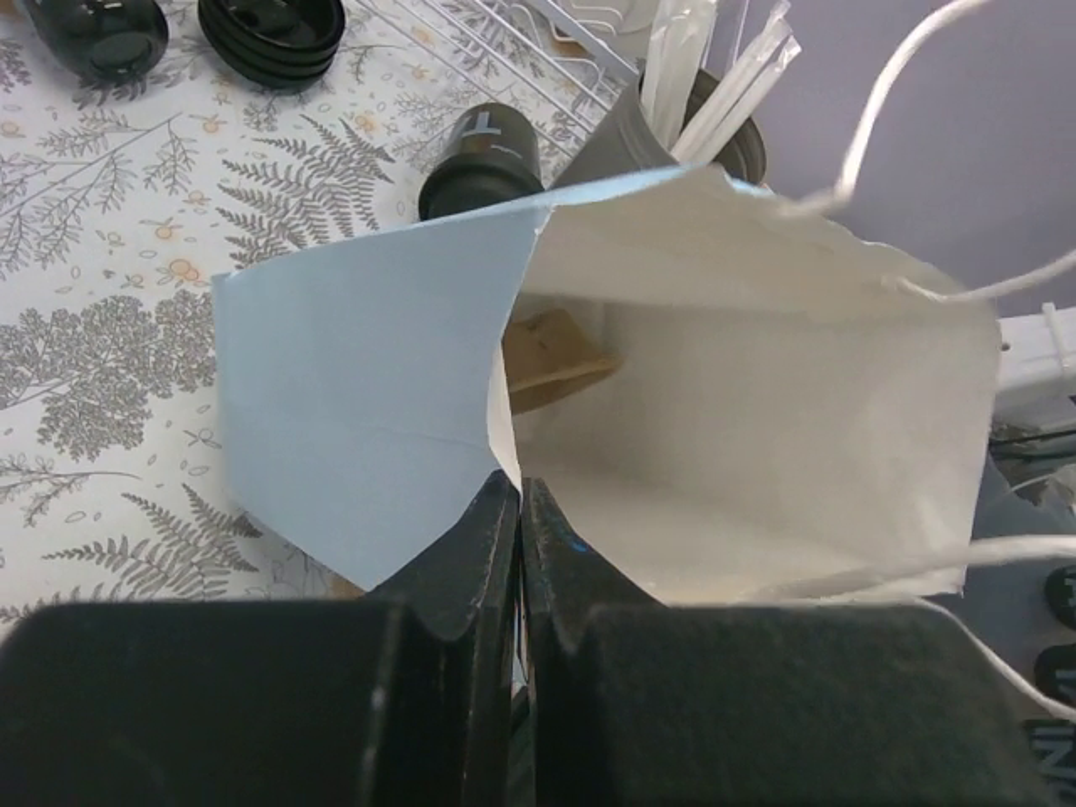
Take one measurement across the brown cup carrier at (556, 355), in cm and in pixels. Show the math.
Physical size ≈ 4.5 cm
Edge pixels: (542, 313), (569, 394)
Size in the image = √((569 − 542)² + (394 − 313)²) = 85 px
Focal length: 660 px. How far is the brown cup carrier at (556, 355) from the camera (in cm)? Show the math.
Depth = focal length × physical size / size in the image = 660 × 4.5 / 85 = 34.9 cm
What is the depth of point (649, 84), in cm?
38.6
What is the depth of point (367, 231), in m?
0.457
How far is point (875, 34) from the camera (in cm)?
61.9
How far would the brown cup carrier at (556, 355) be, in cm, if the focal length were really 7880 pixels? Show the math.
Depth = focal length × physical size / size in the image = 7880 × 4.5 / 85 = 417.2 cm
